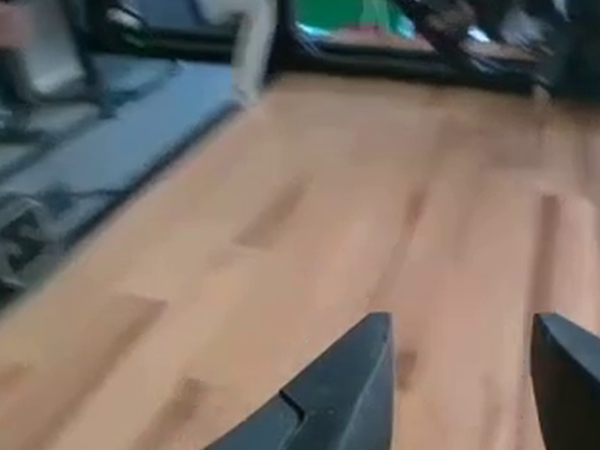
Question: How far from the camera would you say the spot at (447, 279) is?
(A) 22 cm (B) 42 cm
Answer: B

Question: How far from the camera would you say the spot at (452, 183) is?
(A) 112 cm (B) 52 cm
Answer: B

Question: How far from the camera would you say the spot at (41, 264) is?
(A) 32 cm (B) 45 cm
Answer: B

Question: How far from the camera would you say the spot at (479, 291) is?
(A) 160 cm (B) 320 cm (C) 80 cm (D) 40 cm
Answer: D

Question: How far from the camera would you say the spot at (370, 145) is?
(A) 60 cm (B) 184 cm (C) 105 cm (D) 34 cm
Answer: A

